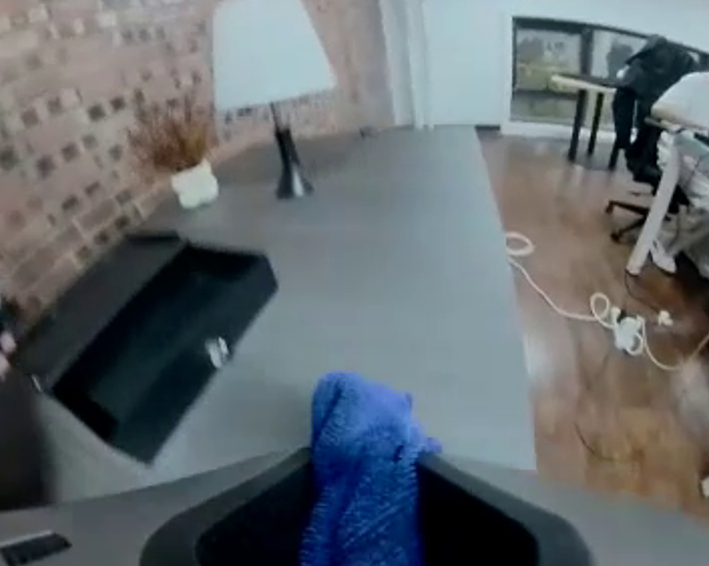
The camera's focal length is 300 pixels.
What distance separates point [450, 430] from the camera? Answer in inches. 8.2in.
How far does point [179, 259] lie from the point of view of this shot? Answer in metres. 0.362m.
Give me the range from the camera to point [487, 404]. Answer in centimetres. 22.0cm.
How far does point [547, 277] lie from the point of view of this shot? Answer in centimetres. 127.6cm.
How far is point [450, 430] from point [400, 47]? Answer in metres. 3.771m.
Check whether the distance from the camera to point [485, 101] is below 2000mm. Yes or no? No.
